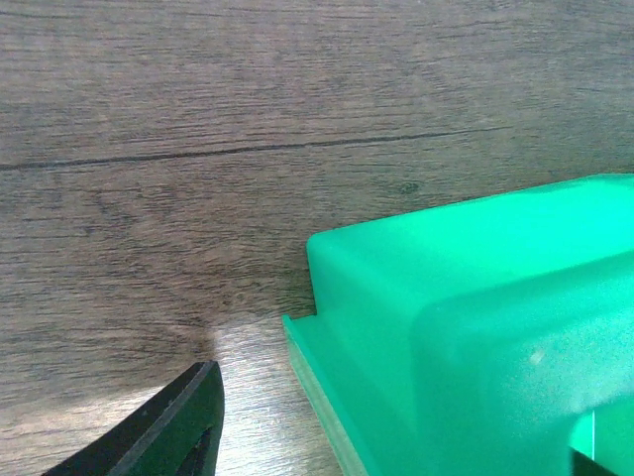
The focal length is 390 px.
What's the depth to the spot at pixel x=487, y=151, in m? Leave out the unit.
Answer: 0.114
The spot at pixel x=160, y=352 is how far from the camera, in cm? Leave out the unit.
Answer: 9.7
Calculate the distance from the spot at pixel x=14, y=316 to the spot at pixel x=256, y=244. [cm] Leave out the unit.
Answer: 5.6
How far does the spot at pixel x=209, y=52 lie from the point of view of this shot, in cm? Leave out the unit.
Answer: 8.8
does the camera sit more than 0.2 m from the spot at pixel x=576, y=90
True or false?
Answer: false
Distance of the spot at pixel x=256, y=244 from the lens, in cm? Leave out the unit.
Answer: 9.9
